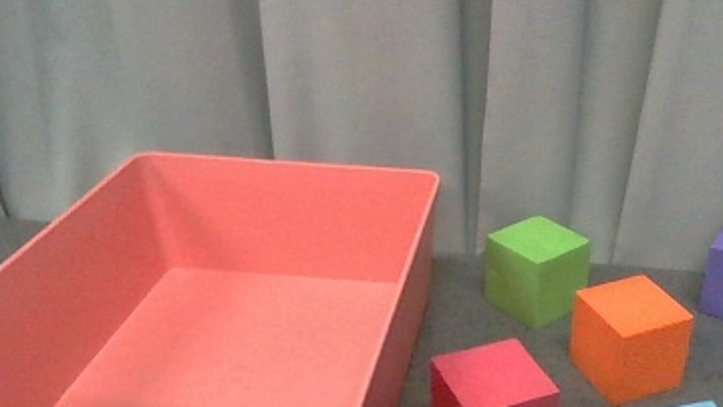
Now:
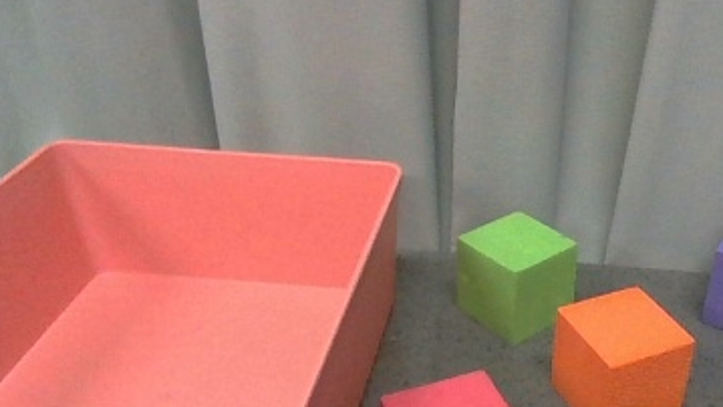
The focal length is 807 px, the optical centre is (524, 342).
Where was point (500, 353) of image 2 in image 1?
[524, 335]
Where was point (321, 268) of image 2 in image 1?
[371, 264]
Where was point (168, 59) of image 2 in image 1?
[232, 84]
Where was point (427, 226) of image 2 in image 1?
[457, 231]
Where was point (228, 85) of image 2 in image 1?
[285, 107]
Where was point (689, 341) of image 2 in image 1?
[689, 317]
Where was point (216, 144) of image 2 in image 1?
[275, 159]
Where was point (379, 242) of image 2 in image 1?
[423, 240]
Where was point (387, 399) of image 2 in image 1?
[437, 360]
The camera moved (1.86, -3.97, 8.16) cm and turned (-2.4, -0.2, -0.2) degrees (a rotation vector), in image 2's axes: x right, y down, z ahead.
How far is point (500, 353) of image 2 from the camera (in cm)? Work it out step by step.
Same point in image 1: (524, 335)
Lens distortion: small
Without the rotation = (524, 335) rotated by (2.4, 0.2, 0.2) degrees = (527, 301)
Shift in y = 301 - 353 = -52 px
Pixels from centre = 301 - 342 = -41 px
Depth = (focal length · move down - pixels from centre · move ahead) / shift = (807 · (-3.97) - (-41) · 8.16) / (-52) = (-3203.79 - (-334.56)) / (-52) = -2869.23 / (-52) = 55.2 cm
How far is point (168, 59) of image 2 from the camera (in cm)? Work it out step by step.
Same point in image 1: (232, 84)
Lens distortion: small
Without the rotation = (232, 84) rotated by (2.4, 0.2, 0.2) degrees = (232, 46)
Shift in x = 232 - 168 = 64 px
Pixels from centre = 232 - 524 = -292 px
Depth = (focal length · move right - pixels from centre · move ahead) / shift = (807 · 1.86 - (-292) · 8.16) / 64 = (1501.02 - (-2382.72)) / 64 = 3883.74 / 64 = 60.7 cm
